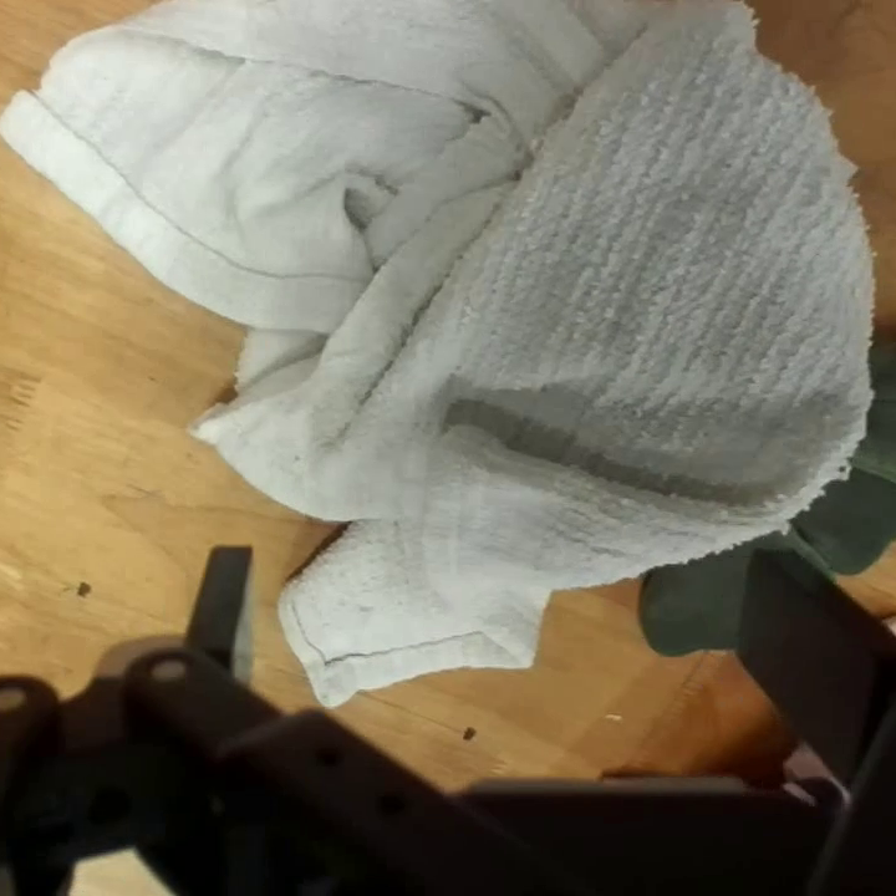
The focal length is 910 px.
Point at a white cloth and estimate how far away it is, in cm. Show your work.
Location: (504, 200)
Edge pixels: (239, 389), (791, 78)
Size in the image = √((791 − 239)² + (389 − 78)²) = 634 px
Actual size ≈ 16.9 cm
Depth = focal length × actual size / size in the image = 910 × 16.9 / 634 = 24.3 cm
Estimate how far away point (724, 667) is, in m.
0.346
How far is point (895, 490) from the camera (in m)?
0.301
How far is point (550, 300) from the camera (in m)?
0.218
